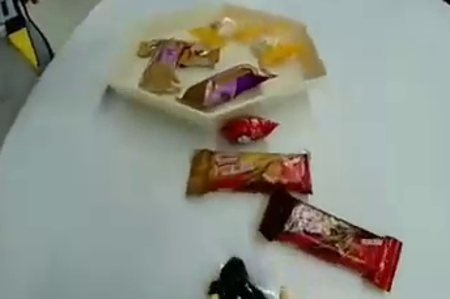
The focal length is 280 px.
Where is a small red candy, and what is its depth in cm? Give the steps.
Pixel: (250, 127)
Edge pixels: (220, 129), (274, 129)
Apparent size = 274 - 220 = 54 px
Real size: about 4.0 cm
Depth = focal length * real size / apparent size = 280 * 4.0 / 54 = 20.7 cm
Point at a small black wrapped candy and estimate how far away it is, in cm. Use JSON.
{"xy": [245, 297], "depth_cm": 14.3}
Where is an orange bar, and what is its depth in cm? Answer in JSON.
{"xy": [247, 174], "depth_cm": 18.2}
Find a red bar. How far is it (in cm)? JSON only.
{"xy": [328, 240], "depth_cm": 16.0}
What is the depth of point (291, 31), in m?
0.280
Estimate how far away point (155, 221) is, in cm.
17.3
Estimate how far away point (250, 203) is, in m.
0.185
